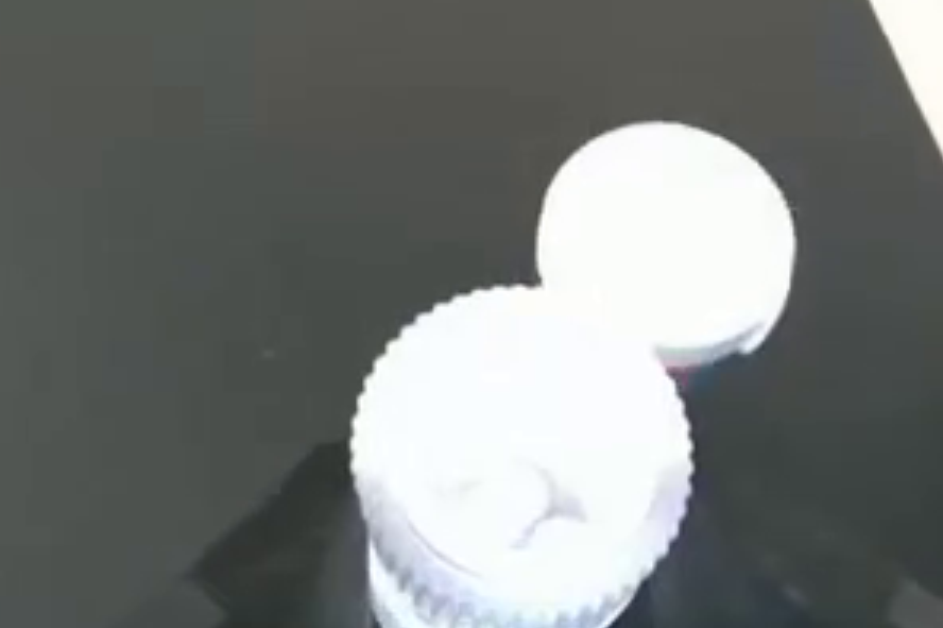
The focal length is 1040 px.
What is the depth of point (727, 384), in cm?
16.5
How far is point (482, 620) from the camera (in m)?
0.092
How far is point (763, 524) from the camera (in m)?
0.085
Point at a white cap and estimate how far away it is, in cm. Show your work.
Position in the image: (667, 237)
Opposite edges: (566, 166), (781, 308)
Size in the image = sqrt((781 - 566)^2 + (308 - 166)^2) = 258 px
Actual size: about 2.6 cm
Depth = focal length * actual size / size in the image = 1040 * 2.6 / 258 = 10.5 cm
